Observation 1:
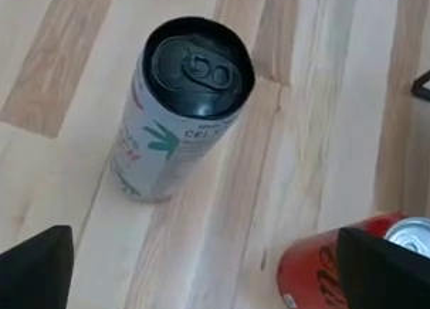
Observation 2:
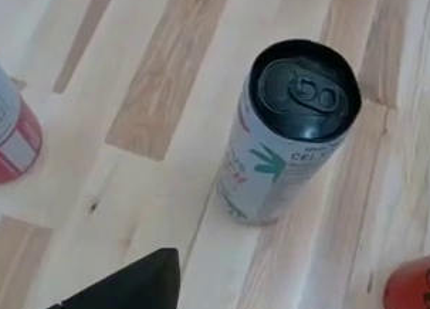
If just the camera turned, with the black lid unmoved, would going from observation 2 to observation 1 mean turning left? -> no
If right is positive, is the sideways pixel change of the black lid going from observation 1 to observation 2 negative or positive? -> positive
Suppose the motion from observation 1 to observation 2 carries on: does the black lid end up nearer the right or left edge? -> right
